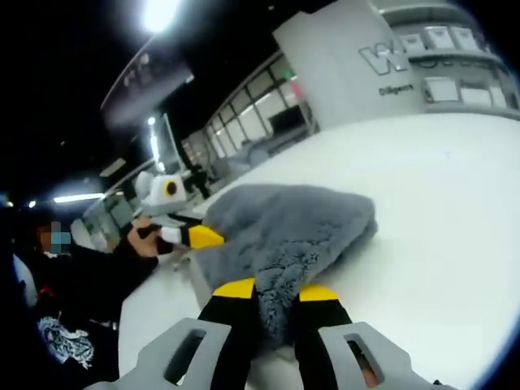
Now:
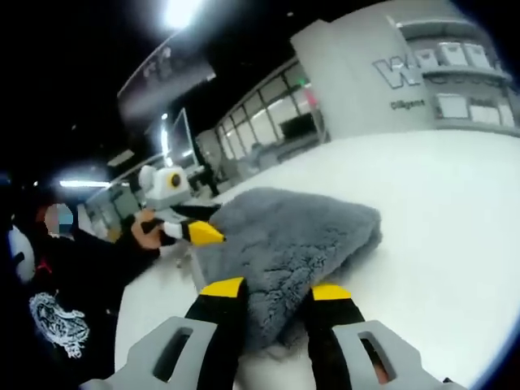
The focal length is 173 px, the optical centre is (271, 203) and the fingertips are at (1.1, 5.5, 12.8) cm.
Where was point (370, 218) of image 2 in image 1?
[365, 208]
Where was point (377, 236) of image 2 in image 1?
[372, 226]
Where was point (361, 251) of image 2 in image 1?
[356, 243]
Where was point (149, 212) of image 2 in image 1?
[146, 218]
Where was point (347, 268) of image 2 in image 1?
[342, 262]
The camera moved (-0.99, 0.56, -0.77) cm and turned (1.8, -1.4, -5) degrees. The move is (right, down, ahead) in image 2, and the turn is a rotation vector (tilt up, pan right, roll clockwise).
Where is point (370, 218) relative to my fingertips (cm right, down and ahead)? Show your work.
Same point in image 1: (365, 208)
Lens distortion: too large to triangulate
Estimated depth ≈ 13.3 cm
Right of the camera ≈ 8.7 cm
Down from the camera ≈ 1.4 cm
Offset = (right, down, depth) - fingertips = (8.7, 1.4, 13.3) - (1.1, 5.5, 12.8) = (7.6, -4.1, 0.5) cm
Between the fingers? no
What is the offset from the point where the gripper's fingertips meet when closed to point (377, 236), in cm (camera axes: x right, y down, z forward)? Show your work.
Same point in image 1: (372, 226)
Lens distortion: too large to triangulate
Estimated depth ≈ 14.0 cm
Right of the camera ≈ 10.1 cm
Down from the camera ≈ 3.2 cm
Offset = (right, down, depth) - fingertips = (10.1, 3.2, 14.0) - (1.1, 5.5, 12.8) = (9.0, -2.3, 1.2) cm
Between the fingers? no
